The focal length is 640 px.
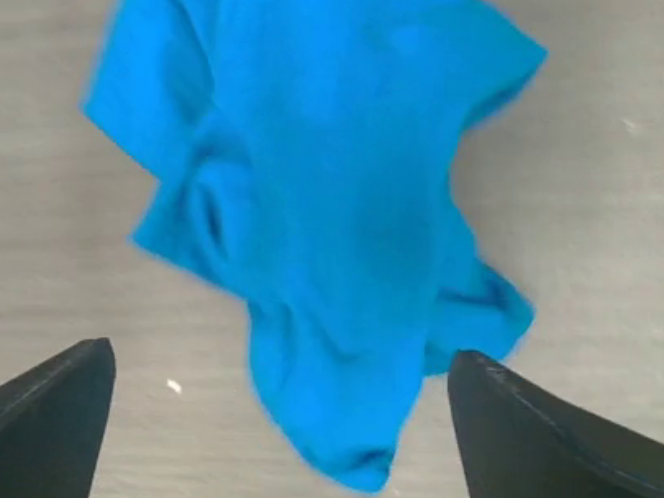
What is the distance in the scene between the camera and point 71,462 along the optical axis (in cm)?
11.8

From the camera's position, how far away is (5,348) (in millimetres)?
362

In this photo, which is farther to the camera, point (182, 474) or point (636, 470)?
point (182, 474)

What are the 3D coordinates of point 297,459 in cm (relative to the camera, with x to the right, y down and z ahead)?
(-1.9, 11.5, 34.4)

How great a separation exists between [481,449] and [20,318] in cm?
31.3

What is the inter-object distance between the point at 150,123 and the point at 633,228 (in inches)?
9.12

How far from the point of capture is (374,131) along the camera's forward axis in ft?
0.825

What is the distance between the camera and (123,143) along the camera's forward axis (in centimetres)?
31.3

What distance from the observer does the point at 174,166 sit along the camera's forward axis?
0.966 ft

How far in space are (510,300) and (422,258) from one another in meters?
0.070

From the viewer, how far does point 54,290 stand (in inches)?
13.89

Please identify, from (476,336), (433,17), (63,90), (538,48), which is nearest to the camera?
(433,17)

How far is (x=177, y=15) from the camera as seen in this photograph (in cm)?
28.5

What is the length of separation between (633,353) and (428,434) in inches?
4.20

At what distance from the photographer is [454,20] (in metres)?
0.252

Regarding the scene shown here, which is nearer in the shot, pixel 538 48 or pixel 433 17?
pixel 433 17

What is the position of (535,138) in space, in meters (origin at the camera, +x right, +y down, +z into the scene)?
(0.094, -0.051, 0.309)

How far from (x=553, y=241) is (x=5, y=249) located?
0.965ft

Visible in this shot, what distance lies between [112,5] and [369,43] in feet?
0.522

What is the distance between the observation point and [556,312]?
12.44 inches

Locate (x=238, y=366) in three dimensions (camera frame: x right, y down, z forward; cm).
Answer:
(-5.1, 6.4, 34.3)

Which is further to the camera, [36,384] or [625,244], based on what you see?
[625,244]

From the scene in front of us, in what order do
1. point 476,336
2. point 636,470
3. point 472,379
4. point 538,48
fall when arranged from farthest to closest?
point 476,336
point 538,48
point 472,379
point 636,470
